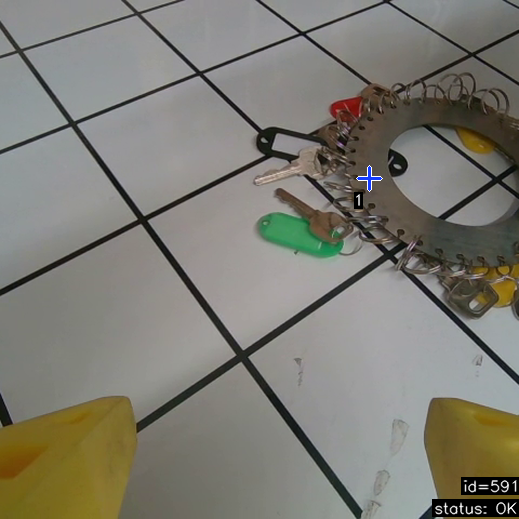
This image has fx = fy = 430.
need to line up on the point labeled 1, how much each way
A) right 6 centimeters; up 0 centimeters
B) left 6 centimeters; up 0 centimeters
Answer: A
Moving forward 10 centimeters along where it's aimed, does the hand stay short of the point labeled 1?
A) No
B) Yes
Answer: B
